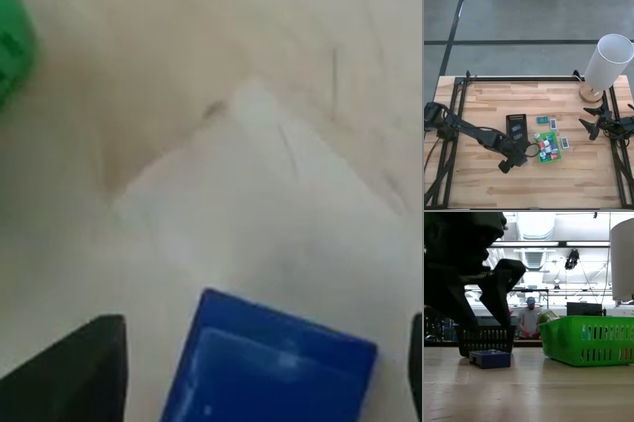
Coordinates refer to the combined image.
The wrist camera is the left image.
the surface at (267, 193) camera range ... 6.2in
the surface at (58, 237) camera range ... 6.5in
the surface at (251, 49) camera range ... 6.5in
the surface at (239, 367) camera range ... 5.3in
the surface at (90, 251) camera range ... 6.5in
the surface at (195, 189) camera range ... 6.4in
